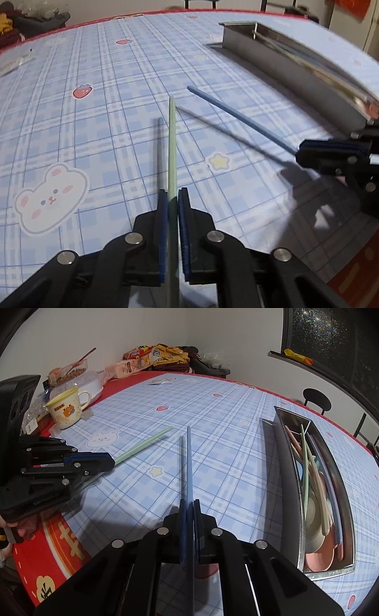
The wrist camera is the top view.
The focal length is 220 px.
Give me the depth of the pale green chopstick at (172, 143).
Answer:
0.156 m
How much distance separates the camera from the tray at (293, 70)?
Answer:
0.230 m
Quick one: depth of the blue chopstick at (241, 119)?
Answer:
0.186 m
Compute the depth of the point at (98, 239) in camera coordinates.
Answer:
0.122 m
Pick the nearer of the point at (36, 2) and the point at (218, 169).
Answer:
The point at (218, 169)
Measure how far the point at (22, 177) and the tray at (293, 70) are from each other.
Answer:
0.312 m
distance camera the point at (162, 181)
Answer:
0.155 m
